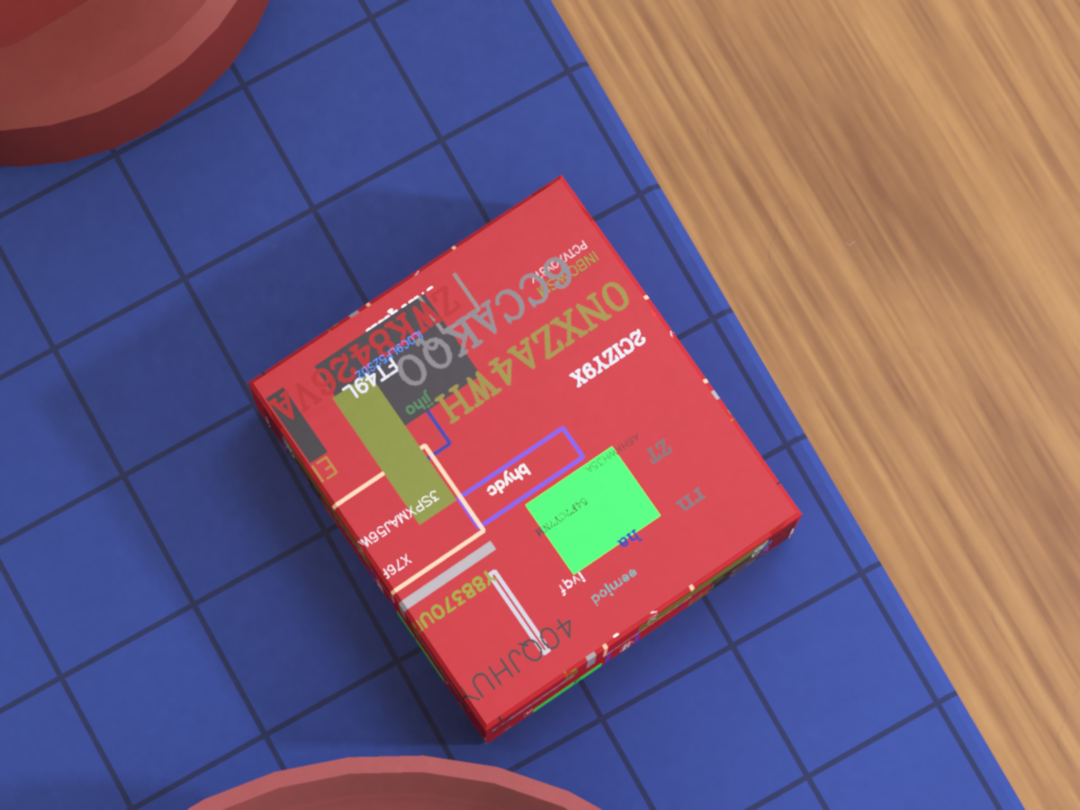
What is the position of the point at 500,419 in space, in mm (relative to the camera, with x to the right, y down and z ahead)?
(-7, 3, 654)

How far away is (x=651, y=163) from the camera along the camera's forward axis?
139.3cm

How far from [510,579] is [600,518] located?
0.81 inches

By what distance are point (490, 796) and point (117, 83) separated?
15.5cm

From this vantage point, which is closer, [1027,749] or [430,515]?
[430,515]

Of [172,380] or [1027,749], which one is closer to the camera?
[172,380]

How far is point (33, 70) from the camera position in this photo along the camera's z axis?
660mm

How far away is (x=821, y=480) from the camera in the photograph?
681mm

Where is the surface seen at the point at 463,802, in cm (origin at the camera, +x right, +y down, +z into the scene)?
(-1.4, 7.4, 63.7)

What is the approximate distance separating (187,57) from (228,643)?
0.12 metres

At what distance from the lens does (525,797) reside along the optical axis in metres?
0.63

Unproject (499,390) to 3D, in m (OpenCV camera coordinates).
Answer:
(-0.008, -0.003, 0.655)

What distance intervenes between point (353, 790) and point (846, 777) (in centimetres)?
10.1

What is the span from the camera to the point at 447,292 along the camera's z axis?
25.94 inches

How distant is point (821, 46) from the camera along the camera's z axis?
1.40 meters

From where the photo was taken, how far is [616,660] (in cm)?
67.4

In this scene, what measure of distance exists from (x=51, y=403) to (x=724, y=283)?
724mm

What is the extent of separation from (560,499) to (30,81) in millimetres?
130

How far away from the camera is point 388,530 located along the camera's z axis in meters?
0.65

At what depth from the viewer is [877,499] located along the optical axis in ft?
4.49
